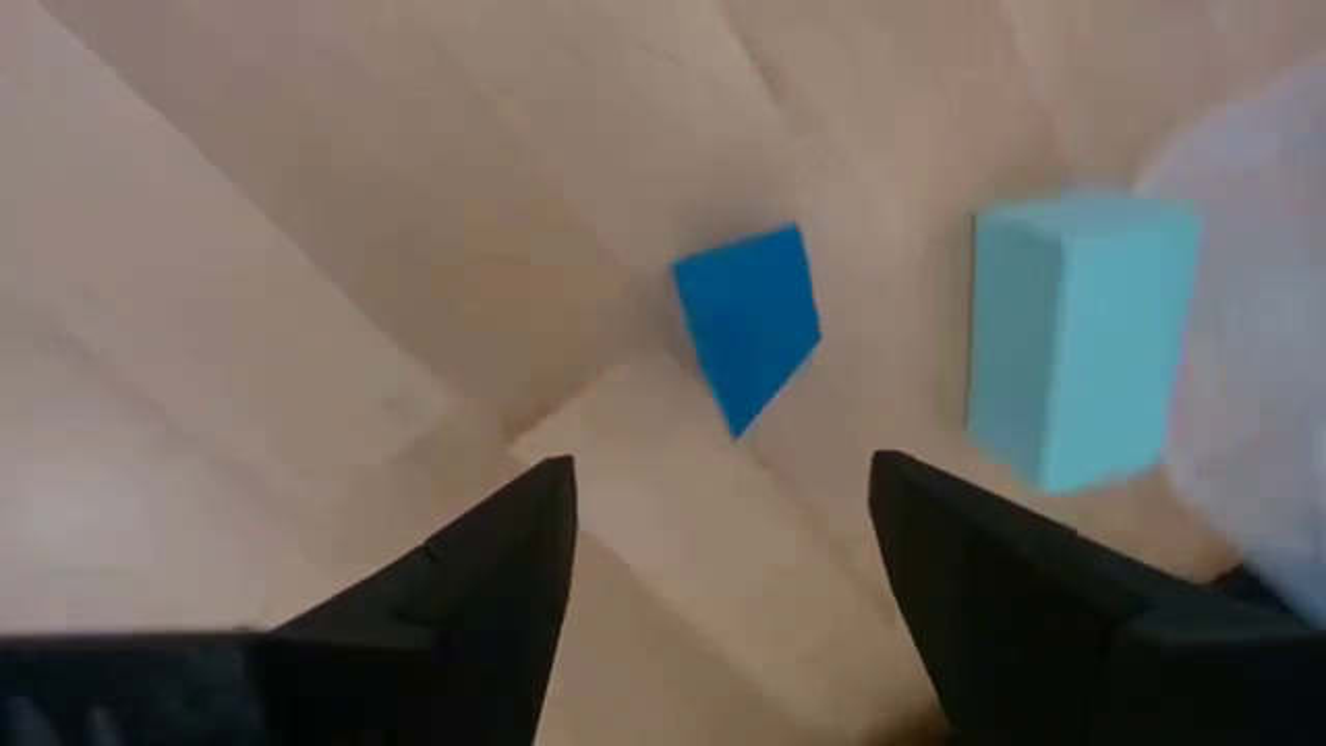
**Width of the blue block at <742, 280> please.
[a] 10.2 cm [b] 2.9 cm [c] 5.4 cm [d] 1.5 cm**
[b]

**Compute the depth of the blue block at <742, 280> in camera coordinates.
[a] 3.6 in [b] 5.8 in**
[b]

